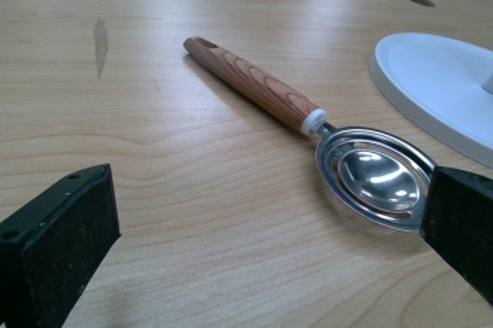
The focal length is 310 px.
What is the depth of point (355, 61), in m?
0.279
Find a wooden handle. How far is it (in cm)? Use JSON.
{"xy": [277, 98], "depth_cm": 18.3}
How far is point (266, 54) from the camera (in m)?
0.258
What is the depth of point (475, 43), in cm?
38.3
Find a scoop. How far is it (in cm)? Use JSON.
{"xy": [375, 169], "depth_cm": 15.8}
